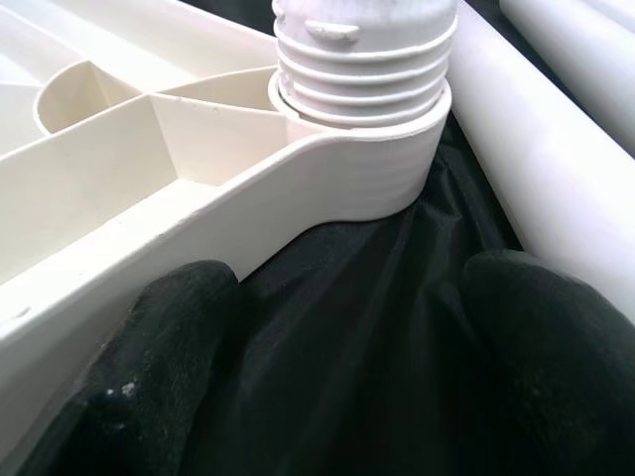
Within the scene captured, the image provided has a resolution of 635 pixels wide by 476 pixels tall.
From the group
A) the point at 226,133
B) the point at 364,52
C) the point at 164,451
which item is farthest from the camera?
the point at 226,133

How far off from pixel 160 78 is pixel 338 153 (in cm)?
12.0

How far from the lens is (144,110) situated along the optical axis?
13.0 centimetres

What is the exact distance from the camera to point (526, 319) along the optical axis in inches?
2.86

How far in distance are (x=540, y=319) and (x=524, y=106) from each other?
0.077 metres

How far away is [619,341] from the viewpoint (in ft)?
0.190

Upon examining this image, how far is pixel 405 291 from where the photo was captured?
0.366 feet

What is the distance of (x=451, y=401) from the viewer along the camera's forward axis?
9.0 centimetres

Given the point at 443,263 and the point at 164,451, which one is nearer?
the point at 164,451

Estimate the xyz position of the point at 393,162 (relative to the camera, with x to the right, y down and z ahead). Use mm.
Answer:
(20, -18, 109)

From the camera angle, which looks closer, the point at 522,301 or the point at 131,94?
the point at 522,301

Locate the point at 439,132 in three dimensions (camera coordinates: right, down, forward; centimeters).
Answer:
(3.4, -2.7, 11.3)

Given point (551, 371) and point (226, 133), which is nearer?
point (551, 371)

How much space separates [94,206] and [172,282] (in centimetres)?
7.4

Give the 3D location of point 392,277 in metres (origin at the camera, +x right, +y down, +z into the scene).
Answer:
(0.021, 0.013, 0.113)

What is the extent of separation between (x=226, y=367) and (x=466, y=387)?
5.5cm

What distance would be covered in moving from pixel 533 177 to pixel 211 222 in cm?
8.4

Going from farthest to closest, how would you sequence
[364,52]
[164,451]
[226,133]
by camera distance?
[226,133]
[364,52]
[164,451]

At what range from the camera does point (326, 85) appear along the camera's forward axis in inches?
3.74

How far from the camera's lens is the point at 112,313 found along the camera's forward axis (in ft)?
0.245

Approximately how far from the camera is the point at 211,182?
0.143 m

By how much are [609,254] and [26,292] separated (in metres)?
0.149

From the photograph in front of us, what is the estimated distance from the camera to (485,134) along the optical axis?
0.430 feet
